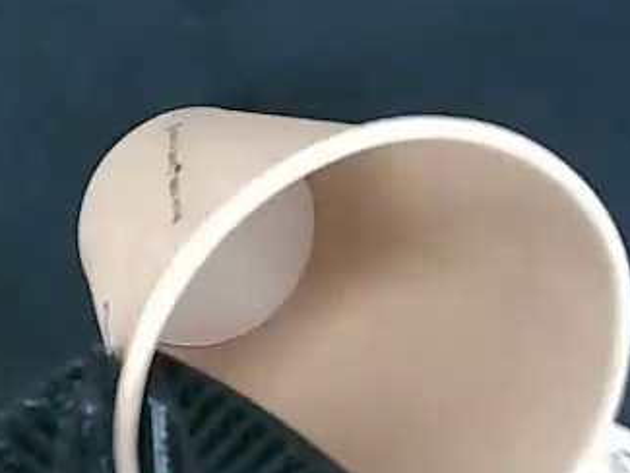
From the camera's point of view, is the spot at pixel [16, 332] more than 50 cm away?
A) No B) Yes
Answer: A
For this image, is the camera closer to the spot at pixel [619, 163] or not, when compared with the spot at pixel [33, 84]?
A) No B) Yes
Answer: A
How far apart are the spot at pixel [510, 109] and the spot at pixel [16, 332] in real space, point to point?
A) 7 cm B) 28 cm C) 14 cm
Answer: C
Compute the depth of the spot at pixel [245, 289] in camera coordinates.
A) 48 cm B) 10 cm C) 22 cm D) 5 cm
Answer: C
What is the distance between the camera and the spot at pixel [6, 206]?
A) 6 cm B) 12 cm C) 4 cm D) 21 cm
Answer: D
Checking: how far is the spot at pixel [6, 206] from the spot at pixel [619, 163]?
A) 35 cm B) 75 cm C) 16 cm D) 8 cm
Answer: C
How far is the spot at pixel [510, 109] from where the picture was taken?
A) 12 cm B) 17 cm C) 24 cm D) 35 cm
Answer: C
